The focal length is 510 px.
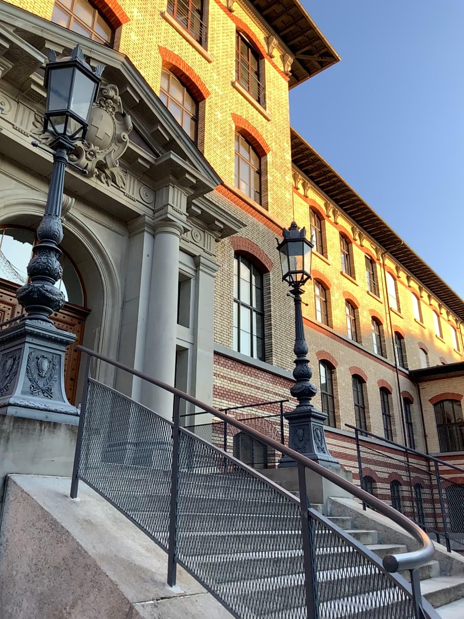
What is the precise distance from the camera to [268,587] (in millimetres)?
2129

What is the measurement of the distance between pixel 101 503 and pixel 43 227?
98.1 inches

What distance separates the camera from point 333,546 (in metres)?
1.90

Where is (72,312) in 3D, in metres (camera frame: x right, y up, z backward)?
(-1.39, -0.08, -4.49)

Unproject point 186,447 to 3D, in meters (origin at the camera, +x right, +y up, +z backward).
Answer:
(-0.24, -0.78, -2.79)

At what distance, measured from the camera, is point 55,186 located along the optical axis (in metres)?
4.75

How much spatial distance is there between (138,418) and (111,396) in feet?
1.27

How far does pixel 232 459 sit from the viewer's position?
8.17 ft

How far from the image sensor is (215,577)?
2410 millimetres

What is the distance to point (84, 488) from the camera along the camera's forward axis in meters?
3.46

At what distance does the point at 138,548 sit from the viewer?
9.34 ft

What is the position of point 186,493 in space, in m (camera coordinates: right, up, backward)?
(-0.24, -1.01, -2.72)

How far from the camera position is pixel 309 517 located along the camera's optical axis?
80.4 inches

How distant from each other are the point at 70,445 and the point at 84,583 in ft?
4.27

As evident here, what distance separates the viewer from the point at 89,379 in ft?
12.1
